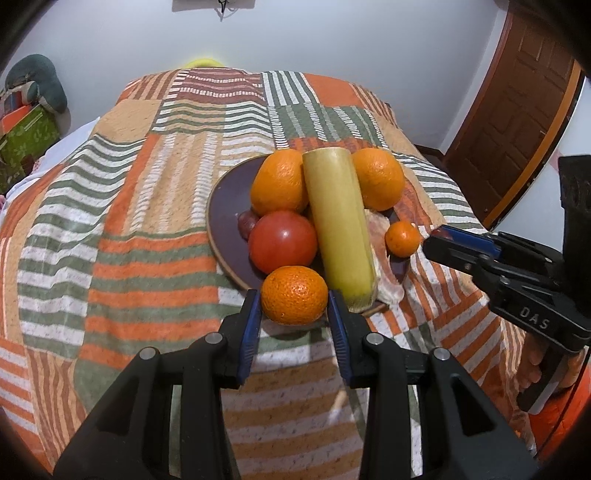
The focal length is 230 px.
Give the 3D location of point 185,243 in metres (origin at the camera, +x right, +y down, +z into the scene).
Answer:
(-0.089, 0.005, 0.167)

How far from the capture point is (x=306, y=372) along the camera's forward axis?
13.3 cm

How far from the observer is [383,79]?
1152 millimetres

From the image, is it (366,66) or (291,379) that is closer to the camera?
(291,379)

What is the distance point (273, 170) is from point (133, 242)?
0.435ft

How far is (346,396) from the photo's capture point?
12.4 centimetres

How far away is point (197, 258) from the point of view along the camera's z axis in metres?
0.161

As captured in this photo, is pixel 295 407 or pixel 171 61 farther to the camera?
pixel 171 61

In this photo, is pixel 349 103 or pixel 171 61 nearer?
pixel 349 103

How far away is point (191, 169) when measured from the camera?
0.229 m

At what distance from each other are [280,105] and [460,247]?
1.291 feet

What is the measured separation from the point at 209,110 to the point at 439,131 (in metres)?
2.101

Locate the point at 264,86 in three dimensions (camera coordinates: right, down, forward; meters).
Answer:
(-0.071, -0.333, 0.415)

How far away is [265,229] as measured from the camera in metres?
0.144

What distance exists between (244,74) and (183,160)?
1.169 ft

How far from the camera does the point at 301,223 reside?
0.148 metres

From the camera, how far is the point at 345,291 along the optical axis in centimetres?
14.0

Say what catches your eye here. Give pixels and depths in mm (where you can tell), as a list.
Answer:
- small mandarin (403, 238): 185 mm
- striped patchwork cover (148, 207): 179 mm
- wooden door (517, 111)
- dark plate (225, 214): 185 mm
- tomato (283, 242): 141 mm
- long yellow-green stalk (338, 229): 139 mm
